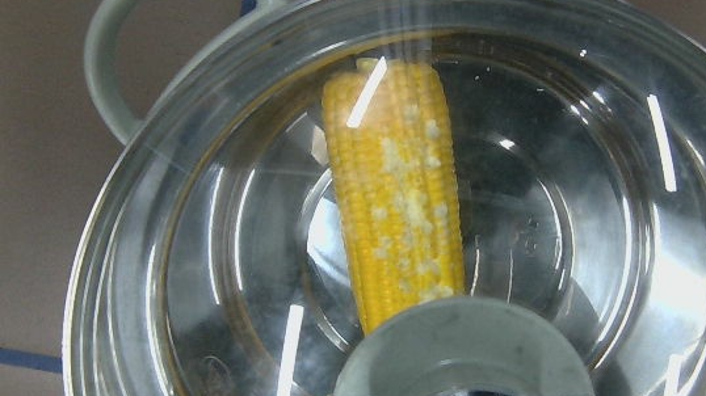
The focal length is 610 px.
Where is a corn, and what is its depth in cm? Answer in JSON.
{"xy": [386, 113], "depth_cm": 22.6}
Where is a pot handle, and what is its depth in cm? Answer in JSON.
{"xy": [121, 1], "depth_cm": 18.9}
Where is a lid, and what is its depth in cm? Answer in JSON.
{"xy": [637, 205], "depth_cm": 26.6}
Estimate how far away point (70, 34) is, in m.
0.304
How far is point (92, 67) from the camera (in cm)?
19.3
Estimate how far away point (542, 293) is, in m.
0.307
